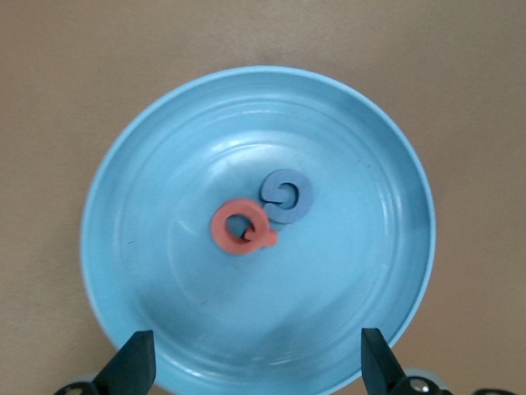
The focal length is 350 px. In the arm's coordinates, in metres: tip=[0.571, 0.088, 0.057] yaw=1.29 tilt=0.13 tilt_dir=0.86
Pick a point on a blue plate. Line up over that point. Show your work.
Blue plate: pixel (161, 170)
Going straight down, the gripper lands at: (252, 288)
Gap right in the picture ~ -0.049 m
Gap up in the picture ~ 0.075 m
Picture right, in the arm's axes = (cos(yaw), sin(yaw)) = (cos(1.29), sin(1.29)) = (0.277, 0.961)
Picture up, in the arm's axes = (-sin(yaw), cos(yaw)) = (-0.961, 0.277)
Move = gap right * picture right + gap up * picture up = -0.049 * (0.277, 0.961) + 0.075 * (-0.961, 0.277) = (-0.086, -0.026) m
Target = tip + move = (0.571, 0.088) + (-0.086, -0.026) = (0.485, 0.062) m
Length of the move = sqrt((-0.086)**2 + (-0.026)**2) = 0.090 m
Lined up already (within 0.02 m)? 0.090 >= 0.02, so no
